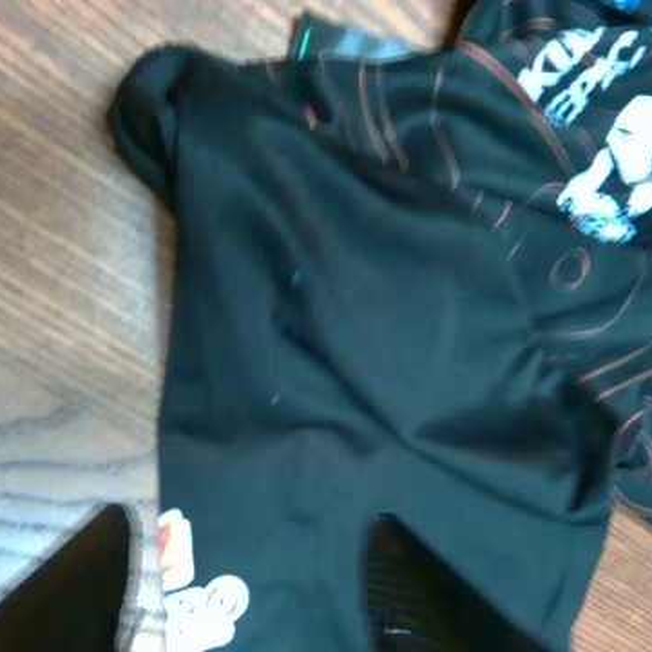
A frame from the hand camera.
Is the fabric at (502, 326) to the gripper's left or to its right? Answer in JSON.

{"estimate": "right"}

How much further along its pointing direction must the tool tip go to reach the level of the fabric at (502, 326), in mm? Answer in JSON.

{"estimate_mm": 107}

